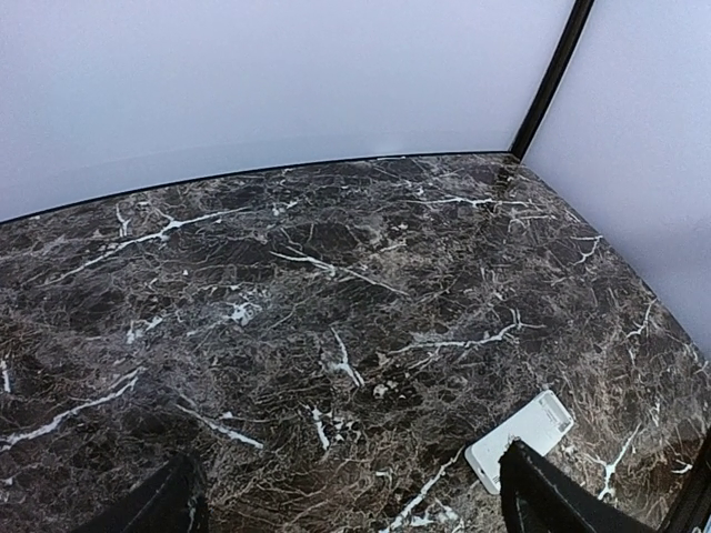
Query: Need depth of point (94, 203) from the camera.
Result: Roughly 44.7 centimeters
Query: how far away is point (588, 368) from the camera in this shot
Result: Roughly 41.7 centimeters
Query: Tell me the distance from the viewpoint to point (109, 258).
Result: Roughly 39.0 centimeters
